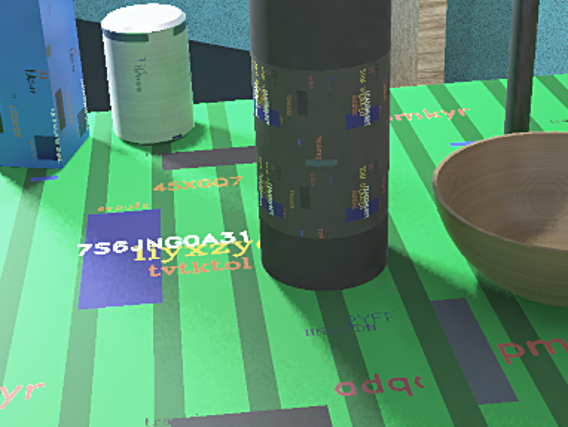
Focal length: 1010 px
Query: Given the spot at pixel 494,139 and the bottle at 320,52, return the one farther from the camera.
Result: spot at pixel 494,139
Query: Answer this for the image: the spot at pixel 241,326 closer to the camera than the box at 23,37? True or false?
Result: True
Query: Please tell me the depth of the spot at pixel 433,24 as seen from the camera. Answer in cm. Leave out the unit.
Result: 277.5
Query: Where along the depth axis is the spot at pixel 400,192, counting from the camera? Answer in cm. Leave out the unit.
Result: 79.6
